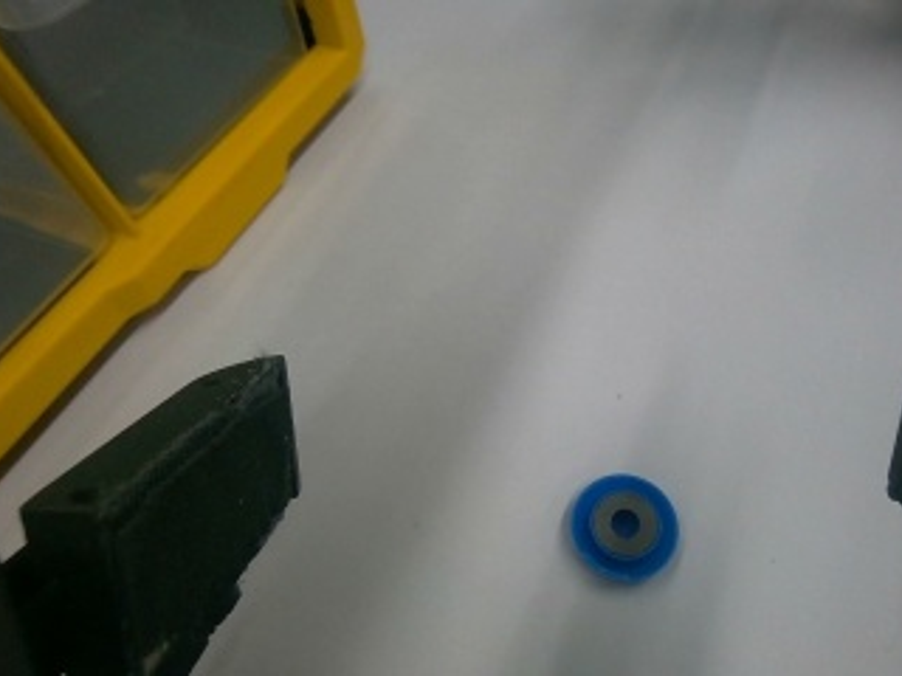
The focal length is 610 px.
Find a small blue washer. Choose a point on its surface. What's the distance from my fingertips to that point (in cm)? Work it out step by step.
Where the fingertips would meet: at (590, 378), depth: about 11.4 cm
Small blue washer: at (624, 514), depth: about 17.1 cm
Ahead = object depth - fingertip depth = 17.1 - 11.4 = 5.7 cm
Right of the fingertips: about 1.4 cm
Down from the fingertips: about 4.2 cm
Distance = sqrt(ahead^2 + right^2 + down^2) = sqrt(5.7^2 + 1.4^2 + 4.2^2) = 7.2 cm
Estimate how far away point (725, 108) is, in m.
0.28
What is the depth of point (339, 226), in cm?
24.2
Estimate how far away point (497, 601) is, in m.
0.16
